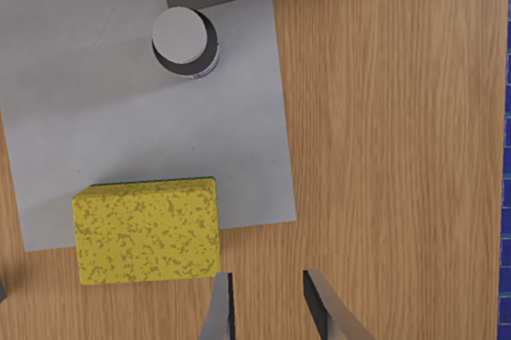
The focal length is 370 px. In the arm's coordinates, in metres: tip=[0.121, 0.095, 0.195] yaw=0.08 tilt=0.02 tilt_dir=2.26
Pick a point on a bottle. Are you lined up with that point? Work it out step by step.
Bottle: at (185, 43)
Going straight down, the gripper lands at: (244, 178)
Offset right in the picture: about -0.034 m
Offset up in the picture: about 0.100 m
Picture right, in the arm's axes = (cos(yaw), sin(yaw)) = (cos(0.08), sin(0.08)) = (0.997, 0.080)
Picture up, in the arm's axes = (-sin(yaw), cos(yaw)) = (-0.080, 0.997)
Move = offset right * picture right + offset up * picture up = -0.034 * (0.997, 0.080) + 0.100 * (-0.080, 0.997) = (-0.042, 0.097) m
Target = tip + move = (0.121, 0.095) + (-0.042, 0.097) = (0.079, 0.192) m
Distance to move = sqrt((-0.042)^2 + 0.097^2) = 0.106 m
Lined up (within 0.02 m)? 0.106 >= 0.02, so no
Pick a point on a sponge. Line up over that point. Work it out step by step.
Sponge: at (147, 231)
Going straight down, the gripper lands at: (244, 178)
Offset right in the picture: about -0.074 m
Offset up in the picture: about -0.028 m
Picture right, in the arm's axes = (cos(yaw), sin(yaw)) = (cos(0.08), sin(0.08)) = (0.997, 0.080)
Picture up, in the arm's axes = (-sin(yaw), cos(yaw)) = (-0.080, 0.997)
Move = offset right * picture right + offset up * picture up = -0.074 * (0.997, 0.080) + (-0.028) * (-0.080, 0.997) = (-0.072, -0.034) m
Target = tip + move = (0.121, 0.095) + (-0.072, -0.034) = (0.049, 0.061) m
Distance to move = sqrt((-0.072)^2 + (-0.034)^2) = 0.080 m
Lined up to begin with (within 0.02 m)? 0.080 >= 0.02, so no
